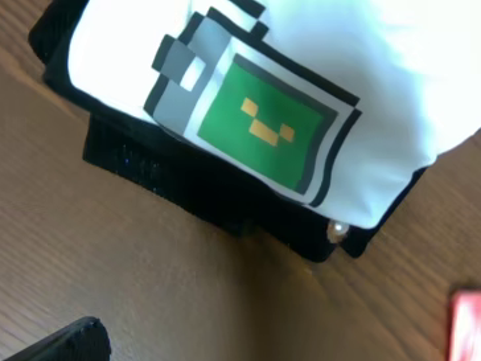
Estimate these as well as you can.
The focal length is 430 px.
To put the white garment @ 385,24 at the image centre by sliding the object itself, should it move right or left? left
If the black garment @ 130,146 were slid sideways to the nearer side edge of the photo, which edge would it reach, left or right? left
